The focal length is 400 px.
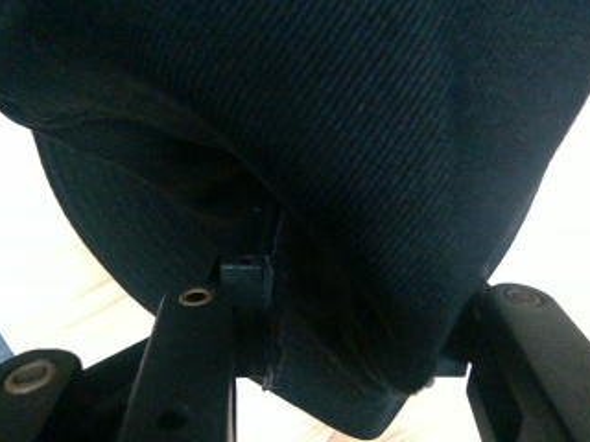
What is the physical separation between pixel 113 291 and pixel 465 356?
0.167 m

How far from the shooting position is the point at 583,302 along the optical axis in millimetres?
204

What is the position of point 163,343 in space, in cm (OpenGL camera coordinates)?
(-2.1, -1.9, -6.3)

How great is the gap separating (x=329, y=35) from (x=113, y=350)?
0.191m

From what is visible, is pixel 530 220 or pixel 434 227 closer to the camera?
pixel 434 227

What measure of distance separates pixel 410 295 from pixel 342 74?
0.038 meters

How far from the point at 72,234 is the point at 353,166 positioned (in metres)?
0.174

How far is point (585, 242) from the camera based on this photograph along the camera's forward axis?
201mm

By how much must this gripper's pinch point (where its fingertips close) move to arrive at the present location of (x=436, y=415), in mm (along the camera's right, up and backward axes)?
(62, -93, -92)

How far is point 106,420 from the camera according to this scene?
6.1cm

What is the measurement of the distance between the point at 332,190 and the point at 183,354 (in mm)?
34

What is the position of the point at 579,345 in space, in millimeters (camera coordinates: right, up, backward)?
(45, -20, -62)

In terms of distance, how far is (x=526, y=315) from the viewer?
69 mm

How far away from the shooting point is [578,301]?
0.667ft

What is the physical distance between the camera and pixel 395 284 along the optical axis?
0.068 metres

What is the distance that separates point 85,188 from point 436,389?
0.195 metres

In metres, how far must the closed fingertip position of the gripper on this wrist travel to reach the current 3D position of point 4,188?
0.166

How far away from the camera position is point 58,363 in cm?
6.1

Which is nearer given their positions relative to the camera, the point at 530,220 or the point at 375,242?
the point at 375,242

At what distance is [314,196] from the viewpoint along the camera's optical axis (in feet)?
0.209

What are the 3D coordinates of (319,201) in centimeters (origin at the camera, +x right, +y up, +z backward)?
(0.4, 0.3, -6.4)

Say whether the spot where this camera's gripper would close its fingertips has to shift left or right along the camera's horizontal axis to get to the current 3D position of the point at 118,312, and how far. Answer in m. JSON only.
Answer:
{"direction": "left", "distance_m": 0.096}

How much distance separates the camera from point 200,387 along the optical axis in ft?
0.180

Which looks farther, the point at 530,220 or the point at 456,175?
the point at 530,220

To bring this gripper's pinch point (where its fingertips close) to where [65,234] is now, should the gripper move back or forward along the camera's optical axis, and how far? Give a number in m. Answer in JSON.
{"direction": "forward", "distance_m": 0.077}
